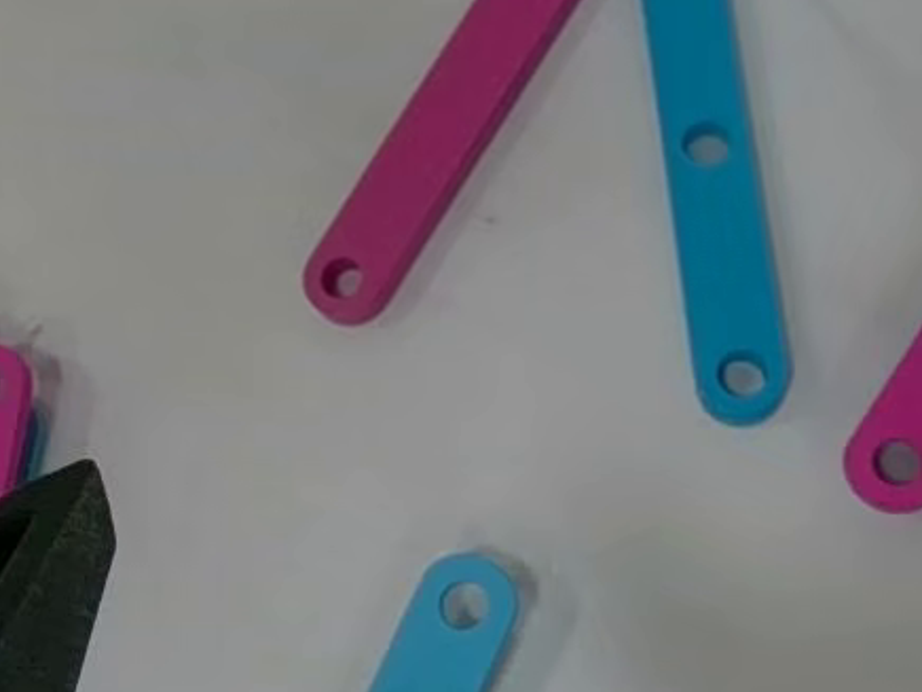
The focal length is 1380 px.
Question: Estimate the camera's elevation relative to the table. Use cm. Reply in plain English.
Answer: The camera is at 26.9 cm.

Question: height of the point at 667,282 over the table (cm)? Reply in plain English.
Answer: It's 0.0 cm up.

